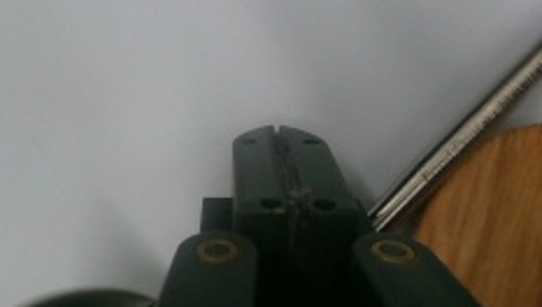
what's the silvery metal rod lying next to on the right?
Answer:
a round-edged wooden piece
Are the camera and pixel 19,184 less than 60 mm apart? Reply YES or NO.
Answer:
NO.
How far off is the thin metal shaft at 536,68 from pixel 194,98?
Answer:
Approximately 77 mm.
How far from pixel 482,184 is pixel 124,133?
Answer:
Approximately 81 mm.
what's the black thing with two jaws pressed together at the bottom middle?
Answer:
a robot gripper
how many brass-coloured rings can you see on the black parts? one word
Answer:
Two
